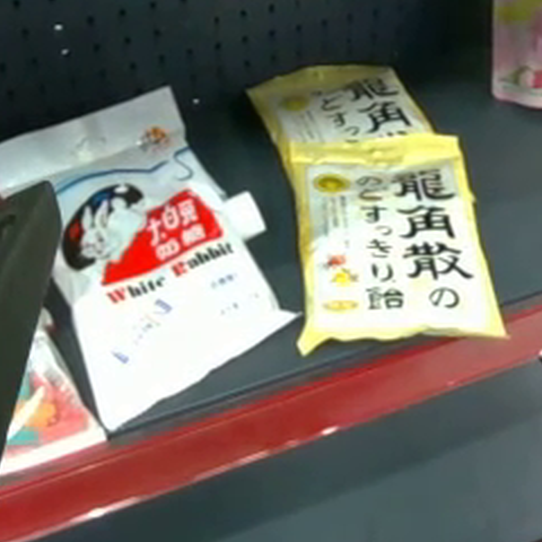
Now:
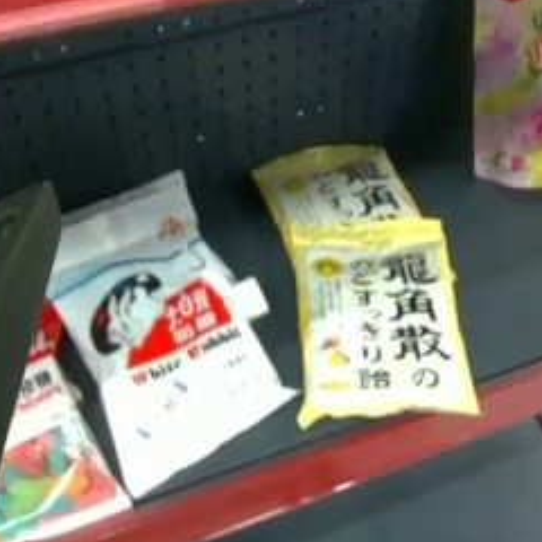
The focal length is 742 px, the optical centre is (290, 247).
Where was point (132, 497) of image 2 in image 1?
[106, 430]
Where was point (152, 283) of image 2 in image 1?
[133, 195]
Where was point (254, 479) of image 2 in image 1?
[247, 411]
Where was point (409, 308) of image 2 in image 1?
[424, 225]
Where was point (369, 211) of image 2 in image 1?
[377, 127]
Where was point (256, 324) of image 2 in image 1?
[251, 242]
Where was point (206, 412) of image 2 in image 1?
[192, 334]
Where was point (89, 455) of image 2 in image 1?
[57, 381]
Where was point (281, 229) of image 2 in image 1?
[279, 147]
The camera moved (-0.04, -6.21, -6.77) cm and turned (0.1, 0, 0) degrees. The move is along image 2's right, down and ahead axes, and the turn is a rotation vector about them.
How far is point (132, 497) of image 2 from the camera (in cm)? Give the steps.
Same point in image 1: (106, 430)
Lens distortion: small
Corrected for the turn = (106, 430) rotated by (-0.1, 0, 0) degrees = (106, 431)
Shift in y = 431 − 497 = -66 px
Pixels from centre = 431 − 247 = 184 px
Depth = (focal length × move down − pixels from centre × move ahead) / shift = (742 × (-6.21) − 184 × (-6.77)) / (-66) = (-4607.82 − (-1245.68)) / (-66) = -3362.14 / (-66) = 50.9 cm
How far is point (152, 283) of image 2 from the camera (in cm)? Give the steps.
Same point in image 1: (133, 195)
Lens distortion: small
Corrected for the turn = (133, 195) rotated by (-0.1, 0, 0) degrees = (133, 196)
Shift in y = 196 − 283 = -87 px
Pixels from centre = 196 − 247 = -51 px
Depth = (focal length × move down − pixels from centre × move ahead) / shift = (742 × (-6.21) − (-51) × (-6.77)) / (-87) = (-4607.82 − 345.27) / (-87) = -4953.09 / (-87) = 56.9 cm
